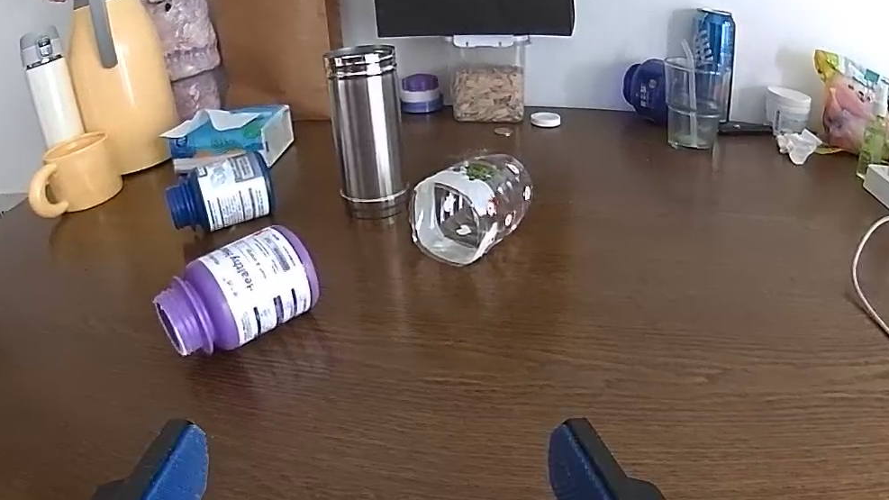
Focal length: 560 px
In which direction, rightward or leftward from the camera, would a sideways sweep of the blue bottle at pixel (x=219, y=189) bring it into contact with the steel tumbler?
rightward

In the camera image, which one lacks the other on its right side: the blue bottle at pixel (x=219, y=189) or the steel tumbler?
the steel tumbler

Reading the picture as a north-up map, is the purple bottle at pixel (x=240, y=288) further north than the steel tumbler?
no

